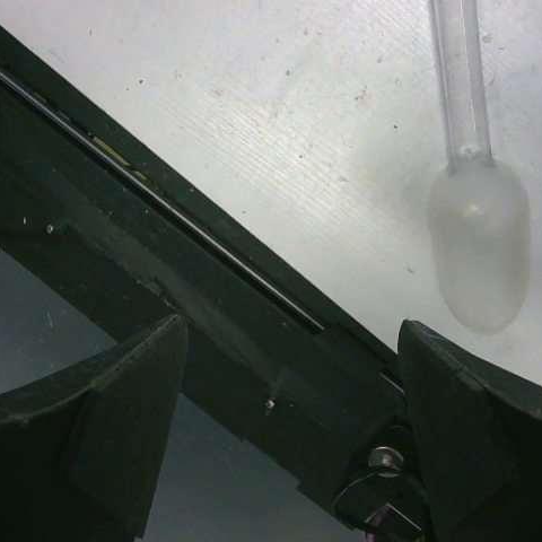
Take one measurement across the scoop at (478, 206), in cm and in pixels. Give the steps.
Actual size ≈ 19.6 cm
Opposite edges: (478, 24), (478, 332)
Size in pixels = 332 - 24 = 308 px
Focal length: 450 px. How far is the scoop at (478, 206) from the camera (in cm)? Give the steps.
Distance from the camera = focal length * actual size / size in pixels = 450 * 19.6 / 308 = 28.6 cm
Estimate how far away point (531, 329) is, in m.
0.302
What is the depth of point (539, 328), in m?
0.300
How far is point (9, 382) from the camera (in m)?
0.471
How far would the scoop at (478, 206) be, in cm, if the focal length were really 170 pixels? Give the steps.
Distance from the camera = focal length * actual size / size in pixels = 170 * 19.6 / 308 = 10.8 cm
